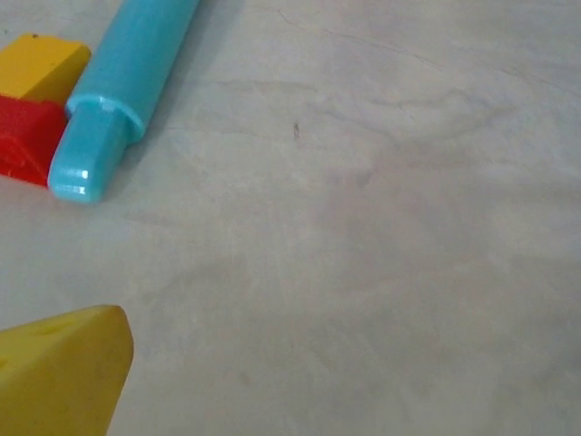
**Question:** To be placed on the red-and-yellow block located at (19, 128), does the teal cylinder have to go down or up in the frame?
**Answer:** down

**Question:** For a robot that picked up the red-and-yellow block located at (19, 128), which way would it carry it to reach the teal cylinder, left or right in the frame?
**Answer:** right

